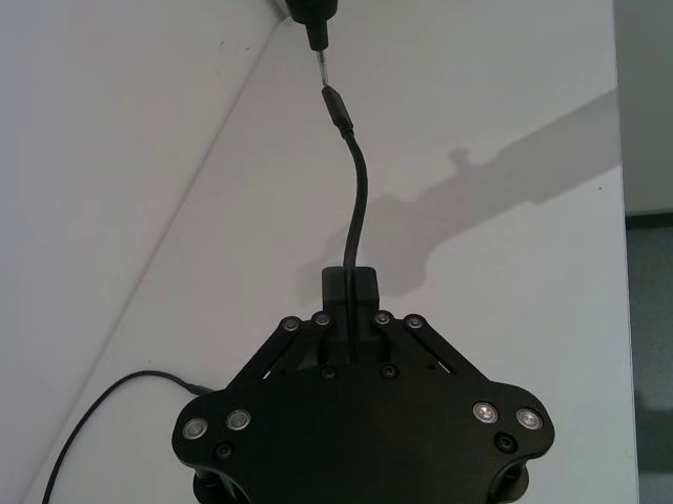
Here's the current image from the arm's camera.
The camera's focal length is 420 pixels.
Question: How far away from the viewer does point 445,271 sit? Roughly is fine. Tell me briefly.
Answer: From where the picture was taken, point 445,271 is about 30 cm away.

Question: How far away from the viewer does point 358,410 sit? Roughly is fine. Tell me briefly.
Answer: From where the picture was taken, point 358,410 is about 11 cm away.

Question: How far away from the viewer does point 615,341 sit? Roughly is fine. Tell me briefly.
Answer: From where the picture was taken, point 615,341 is about 23 cm away.

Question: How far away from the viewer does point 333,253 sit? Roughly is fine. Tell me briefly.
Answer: From where the picture was taken, point 333,253 is about 36 cm away.

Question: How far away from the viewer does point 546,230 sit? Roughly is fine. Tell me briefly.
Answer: From where the picture was taken, point 546,230 is about 28 cm away.

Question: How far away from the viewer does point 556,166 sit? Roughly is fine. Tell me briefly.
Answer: From where the picture was taken, point 556,166 is about 31 cm away.

